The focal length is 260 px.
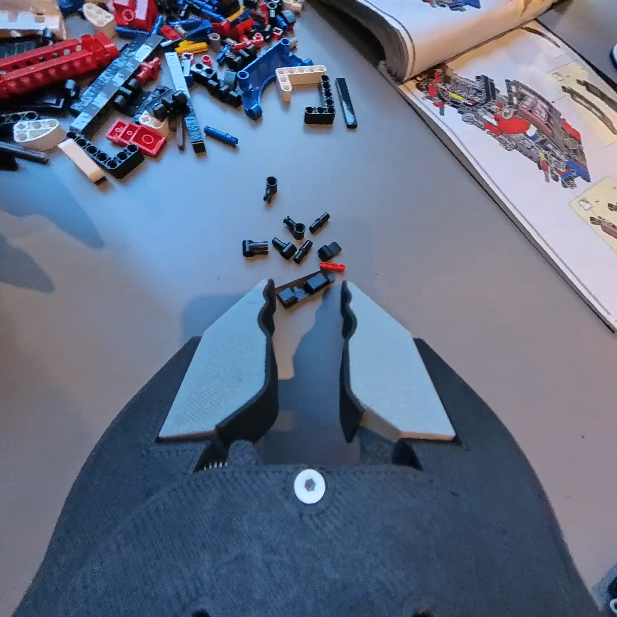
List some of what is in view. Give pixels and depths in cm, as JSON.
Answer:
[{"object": "open instruction booklet", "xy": [500, 100], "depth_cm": 21.7}, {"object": "red pin", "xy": [332, 266], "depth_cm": 16.1}, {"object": "grey table", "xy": [417, 233], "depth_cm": 17.9}]

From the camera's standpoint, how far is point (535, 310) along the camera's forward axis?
0.17m

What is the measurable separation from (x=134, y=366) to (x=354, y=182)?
0.18 m

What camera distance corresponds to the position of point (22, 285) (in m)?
0.14

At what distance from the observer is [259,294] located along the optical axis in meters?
0.12

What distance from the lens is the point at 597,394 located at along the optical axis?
162 millimetres

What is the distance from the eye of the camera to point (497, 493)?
0.05 metres

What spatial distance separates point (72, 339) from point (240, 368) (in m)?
0.12

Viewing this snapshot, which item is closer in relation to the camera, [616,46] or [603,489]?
[603,489]

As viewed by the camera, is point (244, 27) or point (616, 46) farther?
point (616, 46)

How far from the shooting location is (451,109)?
0.21 m

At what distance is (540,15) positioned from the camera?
26.9cm

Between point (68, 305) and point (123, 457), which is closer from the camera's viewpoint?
point (123, 457)

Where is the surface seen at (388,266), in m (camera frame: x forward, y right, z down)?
(0.170, 0.053, -0.028)

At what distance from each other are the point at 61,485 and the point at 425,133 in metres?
0.32

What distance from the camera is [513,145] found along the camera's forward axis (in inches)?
8.15

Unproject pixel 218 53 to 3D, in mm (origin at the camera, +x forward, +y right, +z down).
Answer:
(202, -70, -199)

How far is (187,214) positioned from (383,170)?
14.1 cm
